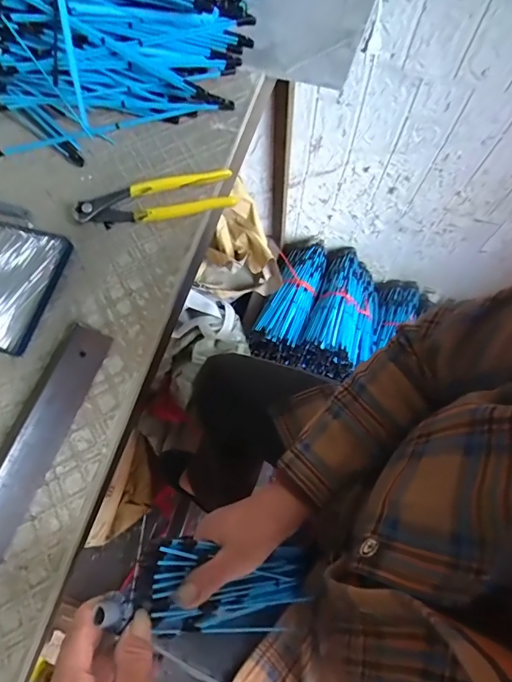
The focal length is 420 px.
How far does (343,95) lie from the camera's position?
69.4 cm

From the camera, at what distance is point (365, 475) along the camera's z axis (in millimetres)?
371

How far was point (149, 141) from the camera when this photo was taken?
0.48 metres

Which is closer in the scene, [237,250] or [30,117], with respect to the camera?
[30,117]

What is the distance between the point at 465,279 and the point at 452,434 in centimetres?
91.4

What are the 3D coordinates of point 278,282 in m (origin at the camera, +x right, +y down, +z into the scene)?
(0.054, -0.138, 0.990)

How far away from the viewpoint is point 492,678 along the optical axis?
163 mm

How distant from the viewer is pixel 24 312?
40.9 cm

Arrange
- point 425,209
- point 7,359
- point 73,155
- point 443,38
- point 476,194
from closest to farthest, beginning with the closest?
1. point 7,359
2. point 73,155
3. point 443,38
4. point 476,194
5. point 425,209

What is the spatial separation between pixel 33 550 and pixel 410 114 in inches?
30.23

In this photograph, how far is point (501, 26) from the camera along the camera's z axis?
0.52 meters

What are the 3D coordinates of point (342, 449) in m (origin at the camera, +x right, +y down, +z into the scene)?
(0.075, 0.095, 0.367)

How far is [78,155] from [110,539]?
90.2 cm

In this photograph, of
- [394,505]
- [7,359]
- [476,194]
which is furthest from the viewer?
[476,194]

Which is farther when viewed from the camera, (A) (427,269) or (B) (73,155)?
(A) (427,269)

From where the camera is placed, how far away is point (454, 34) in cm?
54.2

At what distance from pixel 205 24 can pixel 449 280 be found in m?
0.85

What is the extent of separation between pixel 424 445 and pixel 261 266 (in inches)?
27.92

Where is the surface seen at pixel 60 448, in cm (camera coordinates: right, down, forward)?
(-17.2, 9.5, 36.9)

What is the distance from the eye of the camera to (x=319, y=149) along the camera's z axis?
83.4 centimetres

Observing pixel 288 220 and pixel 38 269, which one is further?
pixel 288 220

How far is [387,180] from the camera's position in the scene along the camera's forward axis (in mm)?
834

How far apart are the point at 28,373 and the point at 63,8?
0.35 m
